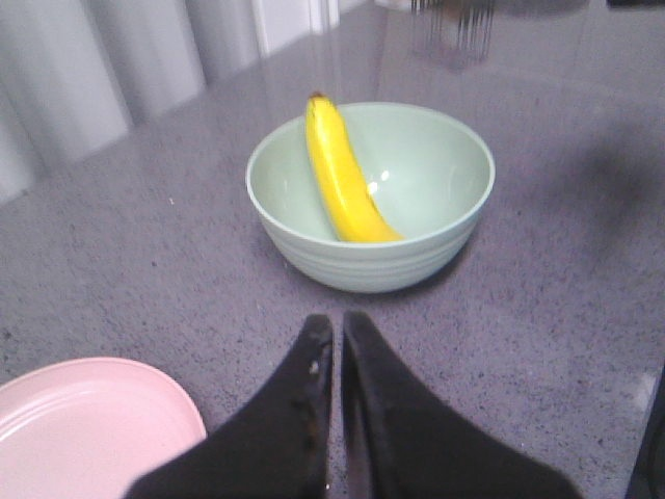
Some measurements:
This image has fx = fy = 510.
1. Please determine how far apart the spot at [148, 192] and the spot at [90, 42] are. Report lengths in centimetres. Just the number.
20.5
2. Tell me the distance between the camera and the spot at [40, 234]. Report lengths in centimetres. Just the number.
50.5
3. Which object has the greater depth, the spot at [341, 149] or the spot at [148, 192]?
spot at [148, 192]
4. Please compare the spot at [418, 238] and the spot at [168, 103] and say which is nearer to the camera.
spot at [418, 238]
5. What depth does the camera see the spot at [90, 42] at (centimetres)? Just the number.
60.3
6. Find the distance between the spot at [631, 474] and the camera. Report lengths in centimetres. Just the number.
30.9
